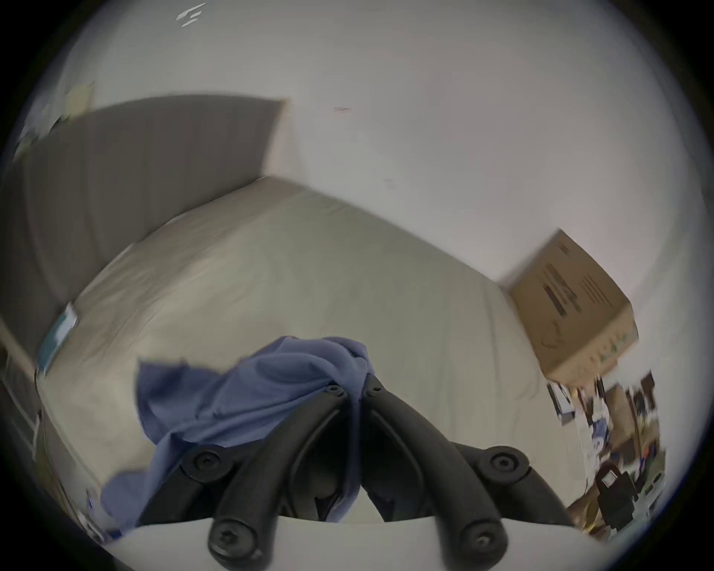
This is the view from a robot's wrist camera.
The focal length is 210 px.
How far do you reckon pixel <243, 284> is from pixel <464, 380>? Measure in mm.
roughly 568 millimetres
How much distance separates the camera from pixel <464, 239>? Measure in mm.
roughly 955 millimetres
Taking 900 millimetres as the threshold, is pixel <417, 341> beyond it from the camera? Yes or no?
no
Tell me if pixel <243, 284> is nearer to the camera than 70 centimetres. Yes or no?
yes
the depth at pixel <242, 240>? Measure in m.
roughly 0.502 metres
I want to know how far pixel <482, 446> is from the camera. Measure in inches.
roughly 12.9 inches
